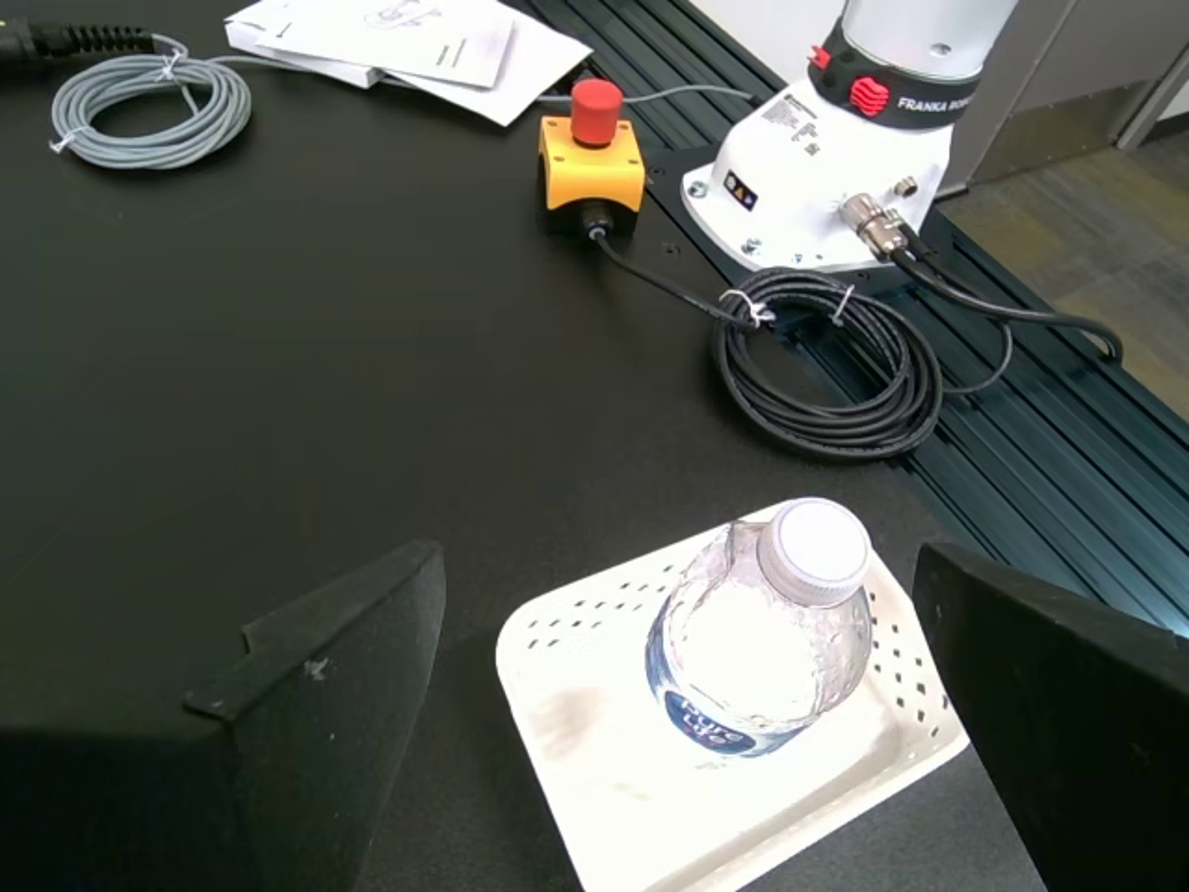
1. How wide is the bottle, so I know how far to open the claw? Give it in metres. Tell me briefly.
About 0.061 m across.
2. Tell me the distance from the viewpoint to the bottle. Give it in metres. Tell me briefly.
0.207 m, roughly.
